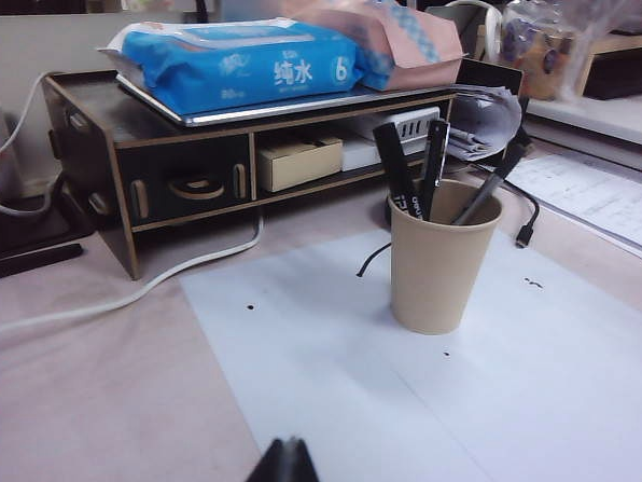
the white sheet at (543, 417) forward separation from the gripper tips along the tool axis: 147 mm
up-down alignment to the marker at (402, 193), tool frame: down by 37 mm
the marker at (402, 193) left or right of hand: right
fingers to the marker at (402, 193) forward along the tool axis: 236 mm
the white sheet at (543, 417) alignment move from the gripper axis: right by 129 mm, down by 144 mm
